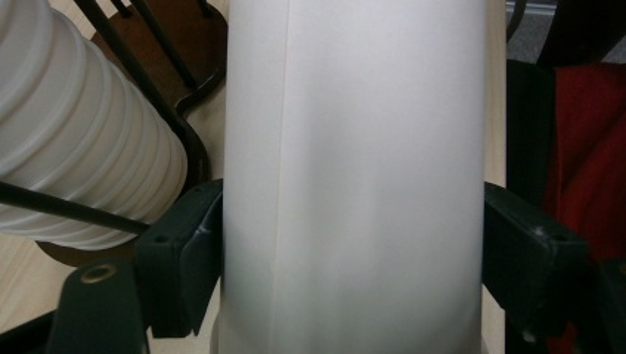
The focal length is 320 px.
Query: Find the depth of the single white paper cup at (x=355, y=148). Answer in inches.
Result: about 2.3 inches
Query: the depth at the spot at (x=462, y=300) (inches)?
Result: about 2.6 inches
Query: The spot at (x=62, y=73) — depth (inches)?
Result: about 4.2 inches
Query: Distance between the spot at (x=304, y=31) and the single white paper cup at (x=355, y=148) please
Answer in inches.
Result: about 1.0 inches
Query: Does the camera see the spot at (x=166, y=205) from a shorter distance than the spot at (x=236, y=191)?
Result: nope
